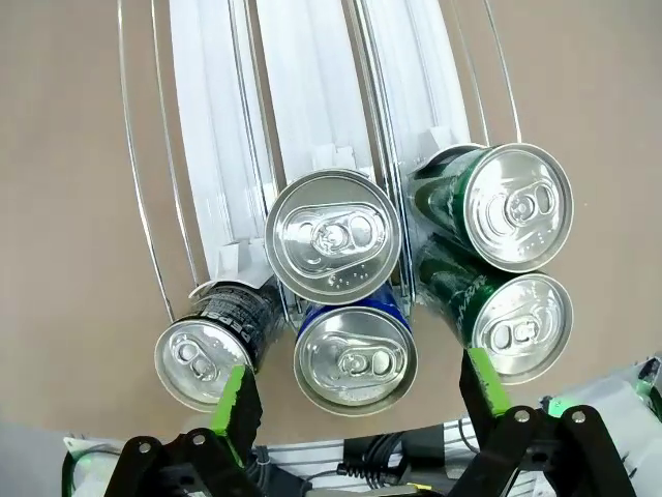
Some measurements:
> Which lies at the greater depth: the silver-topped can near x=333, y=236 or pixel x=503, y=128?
pixel x=503, y=128
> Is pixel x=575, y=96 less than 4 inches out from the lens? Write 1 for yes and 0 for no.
0
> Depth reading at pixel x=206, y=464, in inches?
3.5 inches
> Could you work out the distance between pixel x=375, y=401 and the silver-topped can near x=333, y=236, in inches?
2.9 inches
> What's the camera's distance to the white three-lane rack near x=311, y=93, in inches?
10.1 inches
